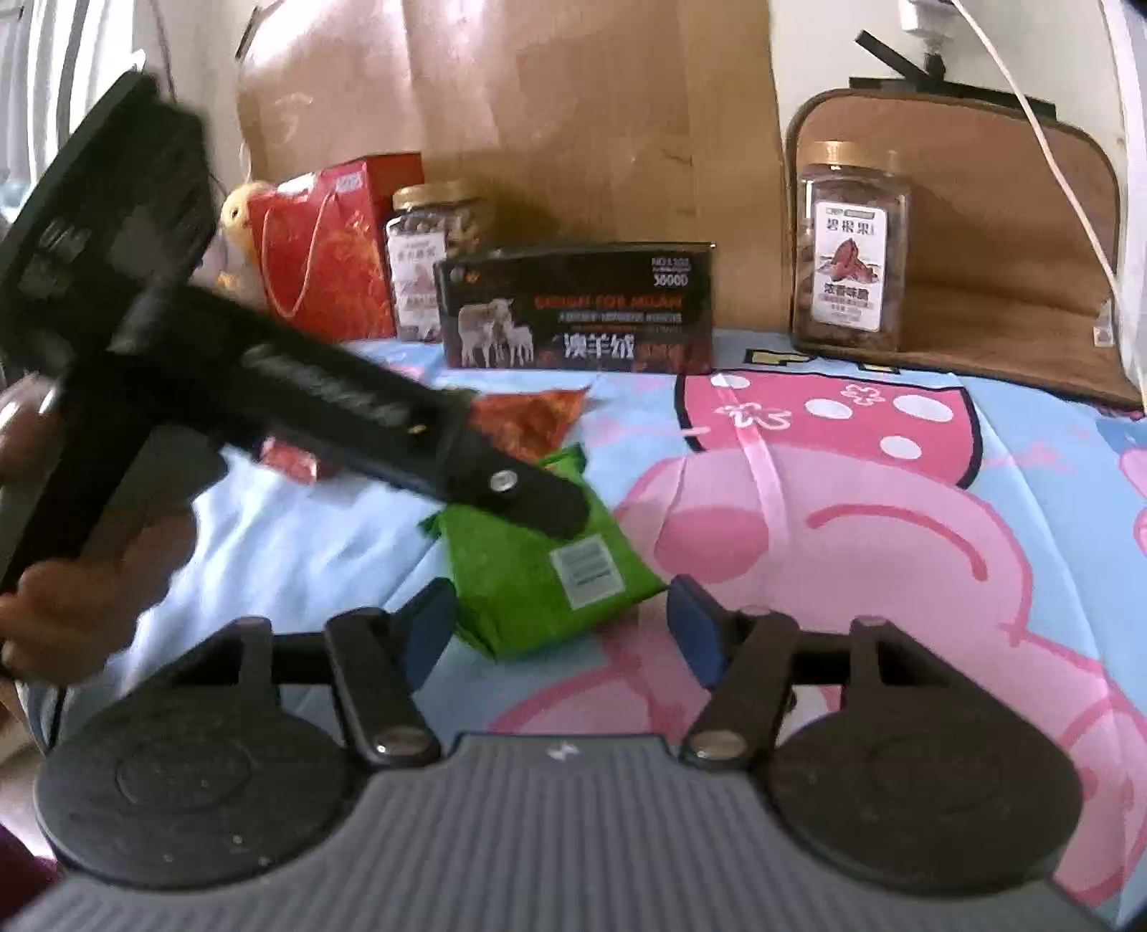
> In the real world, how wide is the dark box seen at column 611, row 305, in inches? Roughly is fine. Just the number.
3
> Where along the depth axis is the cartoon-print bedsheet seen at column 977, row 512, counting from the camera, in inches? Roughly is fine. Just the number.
7
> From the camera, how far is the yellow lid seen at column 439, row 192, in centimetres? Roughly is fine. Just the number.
44
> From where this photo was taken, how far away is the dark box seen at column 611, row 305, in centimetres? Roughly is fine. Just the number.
34
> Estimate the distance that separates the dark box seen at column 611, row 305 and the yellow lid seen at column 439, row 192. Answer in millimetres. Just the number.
225
